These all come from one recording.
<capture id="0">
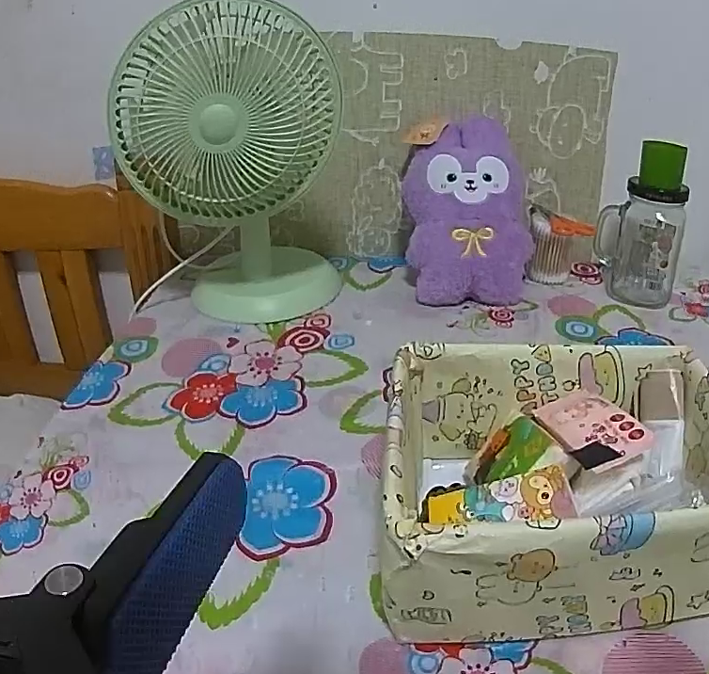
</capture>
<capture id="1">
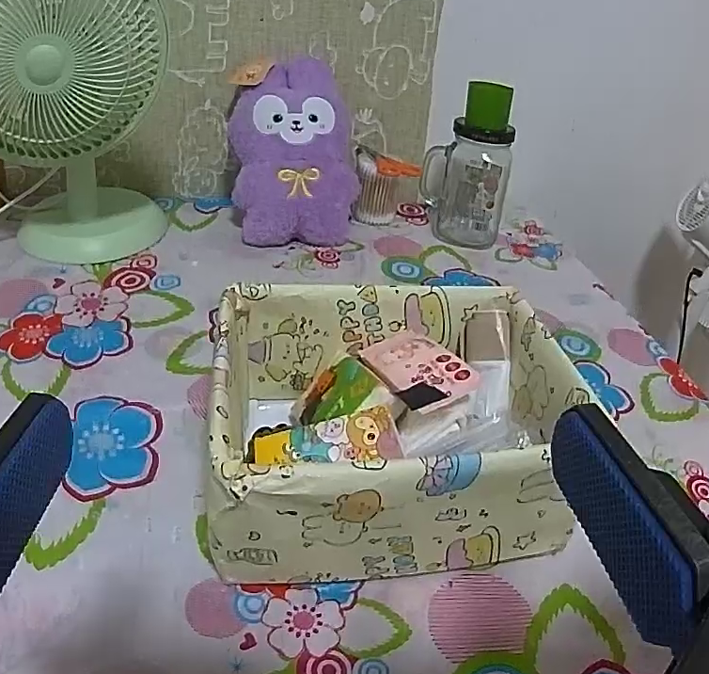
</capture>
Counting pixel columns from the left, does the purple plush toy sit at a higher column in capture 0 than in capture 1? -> yes
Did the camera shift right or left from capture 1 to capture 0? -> left
